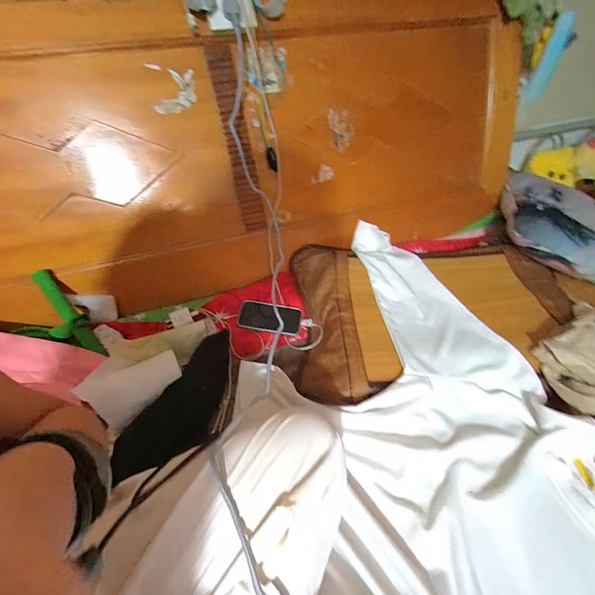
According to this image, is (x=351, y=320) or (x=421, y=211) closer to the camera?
(x=351, y=320)

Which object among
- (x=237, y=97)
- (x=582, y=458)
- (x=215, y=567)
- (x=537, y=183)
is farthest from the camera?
(x=537, y=183)

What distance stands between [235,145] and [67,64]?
32.1 centimetres

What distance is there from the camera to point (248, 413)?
0.547 m

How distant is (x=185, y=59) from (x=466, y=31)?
2.030 ft

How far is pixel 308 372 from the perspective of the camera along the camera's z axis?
2.005 ft

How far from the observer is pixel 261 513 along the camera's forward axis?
1.113ft

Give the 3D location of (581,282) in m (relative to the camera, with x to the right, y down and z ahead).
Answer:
(0.675, -0.036, 0.719)

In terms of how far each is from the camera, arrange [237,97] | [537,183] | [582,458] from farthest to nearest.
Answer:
[537,183]
[237,97]
[582,458]

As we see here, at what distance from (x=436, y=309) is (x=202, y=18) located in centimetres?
72.0

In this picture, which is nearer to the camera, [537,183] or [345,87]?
[345,87]

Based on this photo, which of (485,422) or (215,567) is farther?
(485,422)

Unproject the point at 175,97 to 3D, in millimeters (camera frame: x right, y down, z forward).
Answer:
(-240, -392, 589)

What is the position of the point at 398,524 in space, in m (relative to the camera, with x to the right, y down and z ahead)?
(0.147, 0.329, 0.439)

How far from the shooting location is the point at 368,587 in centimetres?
37.8

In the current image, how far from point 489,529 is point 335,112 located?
78.8 cm

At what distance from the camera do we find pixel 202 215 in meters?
0.689

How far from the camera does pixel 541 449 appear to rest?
1.583 feet

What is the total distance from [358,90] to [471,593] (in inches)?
34.39

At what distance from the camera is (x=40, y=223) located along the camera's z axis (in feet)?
1.991

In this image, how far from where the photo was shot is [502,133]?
2.628 feet

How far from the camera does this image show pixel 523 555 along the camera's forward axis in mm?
392

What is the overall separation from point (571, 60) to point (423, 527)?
3.370 feet
